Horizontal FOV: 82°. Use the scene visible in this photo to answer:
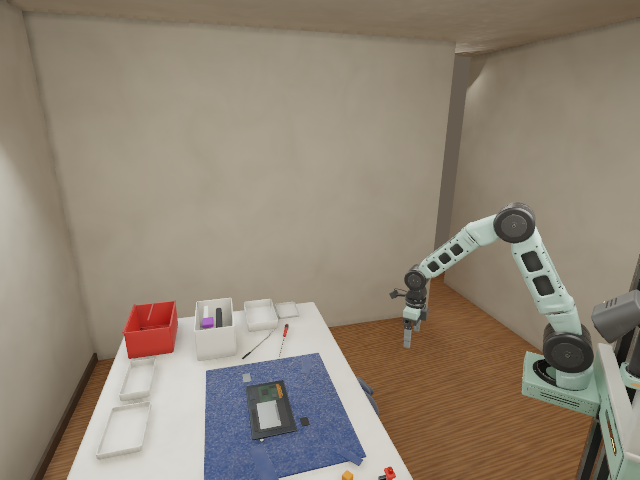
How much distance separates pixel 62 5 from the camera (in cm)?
206.2

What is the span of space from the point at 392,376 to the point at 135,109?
2.595 metres

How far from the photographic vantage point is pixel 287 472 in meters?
1.173

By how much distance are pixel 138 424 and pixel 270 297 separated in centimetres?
182.0

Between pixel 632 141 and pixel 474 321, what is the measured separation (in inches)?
75.02

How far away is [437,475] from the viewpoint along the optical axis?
1.987 metres

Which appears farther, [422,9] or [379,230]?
[379,230]

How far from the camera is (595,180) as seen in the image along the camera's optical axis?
2521mm

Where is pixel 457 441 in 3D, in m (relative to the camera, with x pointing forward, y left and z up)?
(2.199, -0.814, -1.193)

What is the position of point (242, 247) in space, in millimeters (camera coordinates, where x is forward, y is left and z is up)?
(2953, 616, -60)

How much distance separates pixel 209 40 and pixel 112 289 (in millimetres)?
1909

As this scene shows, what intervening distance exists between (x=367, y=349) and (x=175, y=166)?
206.2cm

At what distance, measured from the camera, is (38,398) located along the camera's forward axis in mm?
2014

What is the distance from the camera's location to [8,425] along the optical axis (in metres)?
1.728

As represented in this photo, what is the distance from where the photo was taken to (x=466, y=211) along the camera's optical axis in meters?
3.857

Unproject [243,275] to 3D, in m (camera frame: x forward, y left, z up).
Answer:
(3.025, 0.623, -0.289)

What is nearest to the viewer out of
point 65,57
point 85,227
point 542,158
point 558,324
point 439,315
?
point 558,324

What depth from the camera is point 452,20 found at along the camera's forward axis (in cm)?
230.8

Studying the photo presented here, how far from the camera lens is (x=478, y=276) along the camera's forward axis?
147.76 inches

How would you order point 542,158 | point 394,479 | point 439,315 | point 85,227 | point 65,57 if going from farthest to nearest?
point 439,315 > point 542,158 > point 85,227 > point 65,57 > point 394,479

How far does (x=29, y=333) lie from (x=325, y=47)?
8.395 ft

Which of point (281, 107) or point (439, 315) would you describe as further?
point (439, 315)

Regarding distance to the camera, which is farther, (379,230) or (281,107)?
(379,230)
